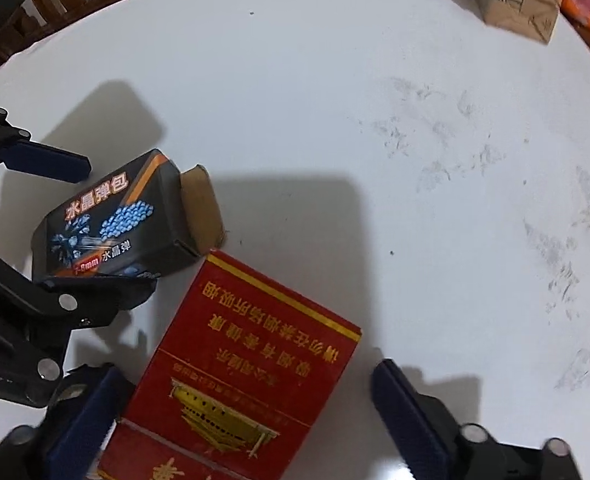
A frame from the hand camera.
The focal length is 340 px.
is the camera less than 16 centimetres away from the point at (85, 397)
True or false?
True.
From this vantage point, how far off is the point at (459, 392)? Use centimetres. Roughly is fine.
11 centimetres.
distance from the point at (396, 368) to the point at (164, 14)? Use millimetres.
317 millimetres.
